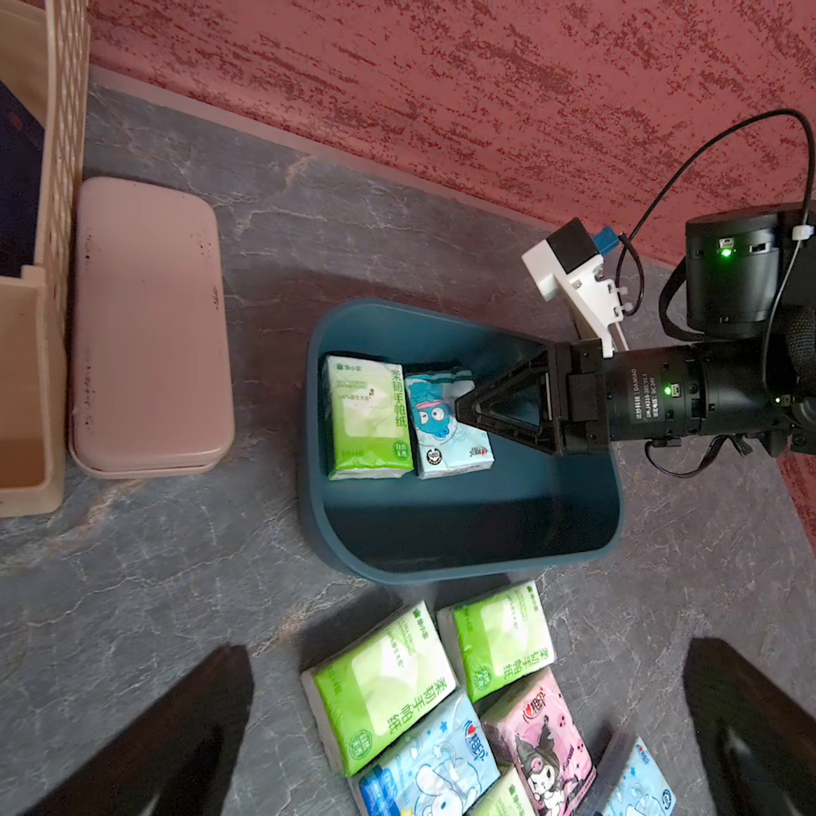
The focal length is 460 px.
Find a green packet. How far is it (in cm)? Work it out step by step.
Position in the image: (377, 687)
Edge pixels: (353, 644), (406, 730)
Apparent size = √((406 − 353)² + (730 − 644)²) = 101 px
Actual size ≈ 5.3 cm
Depth = focal length × actual size / apparent size = 460 × 5.3 / 101 = 24.1 cm
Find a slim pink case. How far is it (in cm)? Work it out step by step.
Position in the image: (150, 349)
Edge pixels: (150, 476), (156, 186)
Apparent size = √((156 − 150)² + (476 − 186)²) = 290 px
Actual size ≈ 16.4 cm
Depth = focal length × actual size / apparent size = 460 × 16.4 / 290 = 26.0 cm
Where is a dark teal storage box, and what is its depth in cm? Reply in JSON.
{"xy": [531, 514], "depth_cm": 38.4}
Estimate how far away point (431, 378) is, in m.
0.339
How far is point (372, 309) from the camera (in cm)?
29.3
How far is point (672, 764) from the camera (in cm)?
38.0
